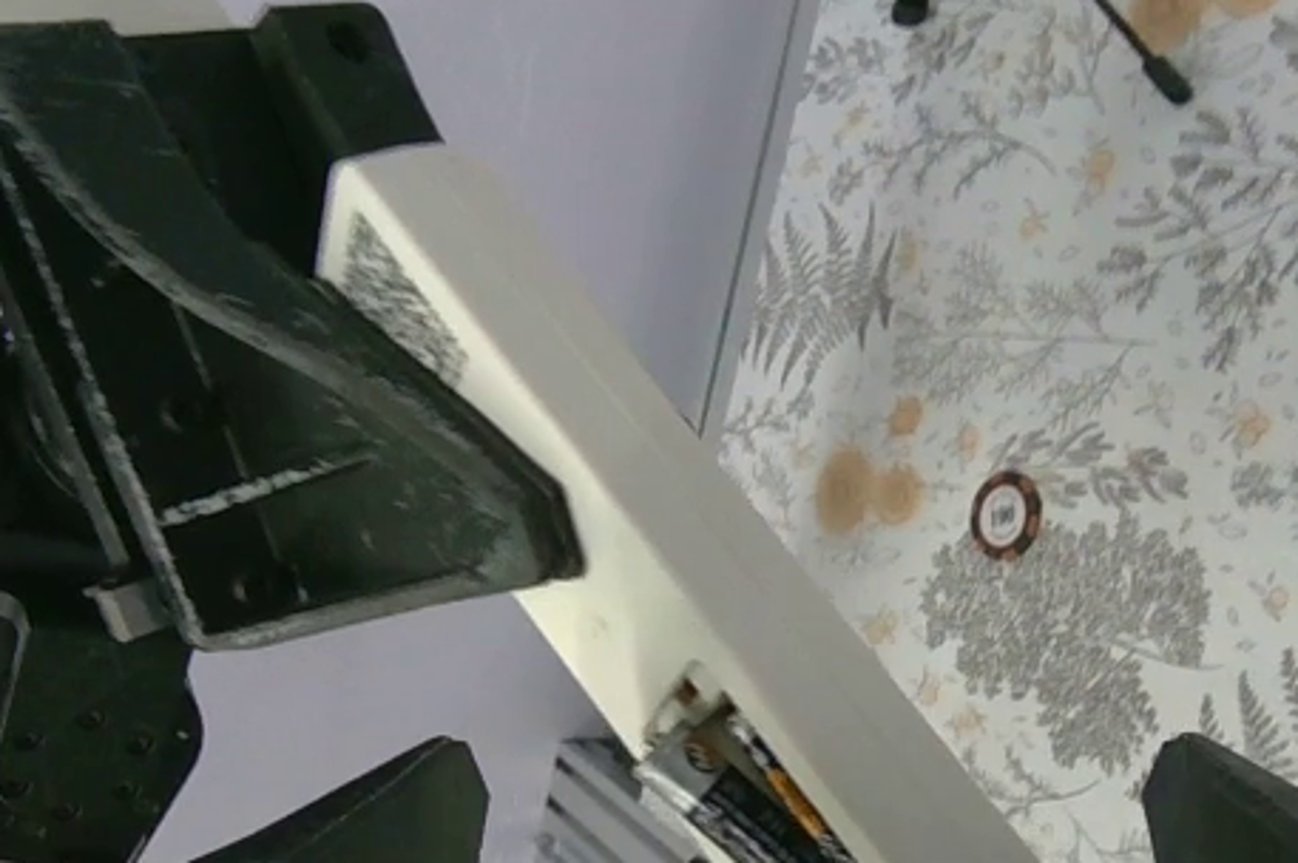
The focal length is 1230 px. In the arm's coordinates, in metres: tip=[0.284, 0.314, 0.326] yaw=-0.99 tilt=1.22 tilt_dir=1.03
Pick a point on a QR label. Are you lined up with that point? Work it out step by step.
QR label: at (379, 288)
Spot straight below the gripper: (834, 763)
Error right in the image ~ -0.054 m
Error up in the image ~ 0.068 m
Image right, in the arm's axes = (cos(yaw), sin(yaw)) = (cos(-0.99), sin(-0.99)) = (0.549, -0.836)
Image up, in the arm's axes = (-sin(yaw), cos(yaw)) = (0.836, 0.549)
Move = error right * image right + error up * image up = -0.054 * (0.549, -0.836) + 0.068 * (0.836, 0.549) = (0.027, 0.082) m
New position = tip + move = (0.284, 0.314) + (0.027, 0.082) = (0.311, 0.396) m
Distance to move = sqrt(0.027**2 + 0.082**2) = 0.086 m
Lined up (within 0.02 m)? 0.086 >= 0.02, so no
